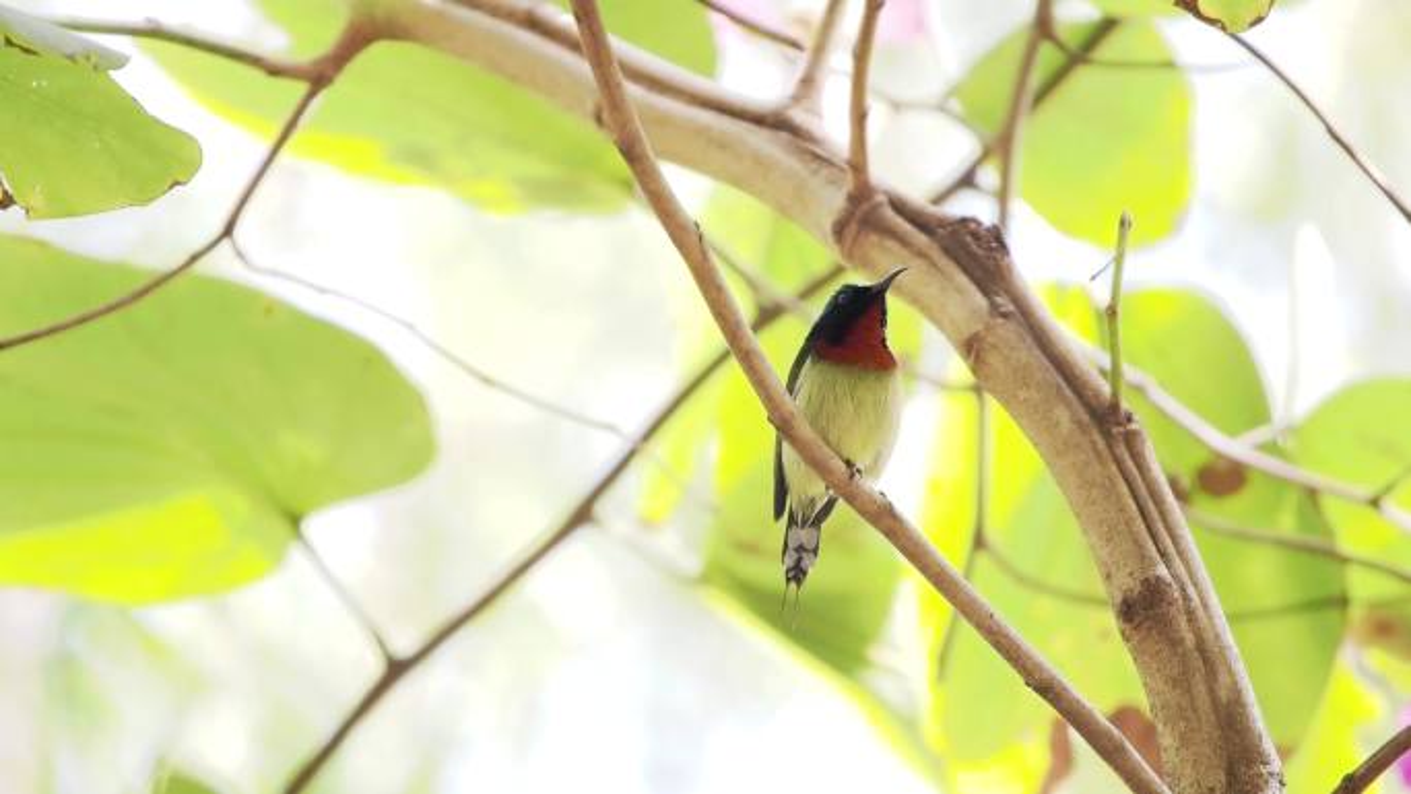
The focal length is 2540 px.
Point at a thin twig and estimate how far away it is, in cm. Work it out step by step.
Pixel: (976, 520)
Edge pixels: (939, 679), (978, 384)
Size in the image = √((978 - 939)² + (679 - 384)²) = 298 px
True size ≈ 8.8 cm
Distance = focal length · true size / size in the image = 2540 · 8.8 / 298 = 75.0 cm
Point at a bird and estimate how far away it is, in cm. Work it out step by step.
Pixel: (836, 413)
Edge pixels: (786, 599), (890, 273)
Size in the image = √((890 - 786)² + (599 - 273)²) = 342 px
True size ≈ 10.3 cm
Distance = focal length · true size / size in the image = 2540 · 10.3 / 342 = 76.5 cm
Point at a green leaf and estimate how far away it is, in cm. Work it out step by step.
Pixel: (1094, 130)
Edge pixels: (1005, 40), (1180, 215)
Size in the image = √((1180 - 1005)² + (215 - 40)²) = 247 px
True size ≈ 8.0 cm
Distance = focal length · true size / size in the image = 2540 · 8.0 / 247 = 82.3 cm
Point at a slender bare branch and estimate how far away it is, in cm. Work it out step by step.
Pixel: (199, 44)
Edge pixels: (50, 19), (320, 73)
Size in the image = √((320 - 50)² + (73 - 19)²) = 275 px
True size ≈ 7.7 cm
Distance = focal length · true size / size in the image = 2540 · 7.7 / 275 = 71.1 cm
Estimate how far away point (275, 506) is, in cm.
78.1
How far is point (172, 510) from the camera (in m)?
0.79
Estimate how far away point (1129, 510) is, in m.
0.59
